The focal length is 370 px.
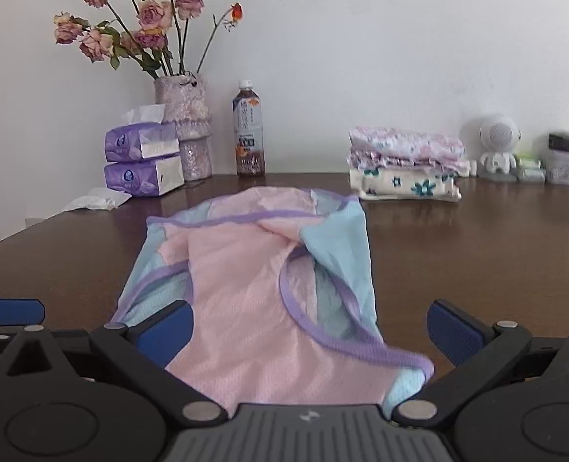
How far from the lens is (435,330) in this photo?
117 millimetres

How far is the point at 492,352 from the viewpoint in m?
0.071

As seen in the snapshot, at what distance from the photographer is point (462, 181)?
64.5 centimetres

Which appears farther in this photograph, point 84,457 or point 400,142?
point 400,142

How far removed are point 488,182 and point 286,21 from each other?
21.67 inches

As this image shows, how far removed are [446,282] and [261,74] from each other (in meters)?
0.662

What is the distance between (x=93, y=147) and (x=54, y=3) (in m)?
0.562

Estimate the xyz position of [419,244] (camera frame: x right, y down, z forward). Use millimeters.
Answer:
(146, 15, 383)

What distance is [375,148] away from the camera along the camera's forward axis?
1.725 ft

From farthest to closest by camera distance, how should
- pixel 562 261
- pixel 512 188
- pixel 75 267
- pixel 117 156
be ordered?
pixel 117 156
pixel 512 188
pixel 75 267
pixel 562 261

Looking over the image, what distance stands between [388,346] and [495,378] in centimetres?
17.3

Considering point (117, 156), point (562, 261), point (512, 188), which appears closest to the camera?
point (562, 261)

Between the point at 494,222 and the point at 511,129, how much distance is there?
0.304 metres

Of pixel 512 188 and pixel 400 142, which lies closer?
pixel 400 142

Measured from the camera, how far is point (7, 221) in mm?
1343

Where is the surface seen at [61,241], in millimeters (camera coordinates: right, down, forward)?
(-334, 19, 480)

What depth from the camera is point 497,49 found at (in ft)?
1.996

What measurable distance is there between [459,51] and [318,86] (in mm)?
318

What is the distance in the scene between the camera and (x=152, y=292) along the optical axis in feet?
1.030

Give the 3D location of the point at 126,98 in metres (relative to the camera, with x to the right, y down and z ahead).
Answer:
(-0.451, -0.367, 0.929)

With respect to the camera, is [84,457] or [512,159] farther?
[512,159]

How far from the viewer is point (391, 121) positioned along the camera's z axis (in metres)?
0.737

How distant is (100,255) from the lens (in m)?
0.420
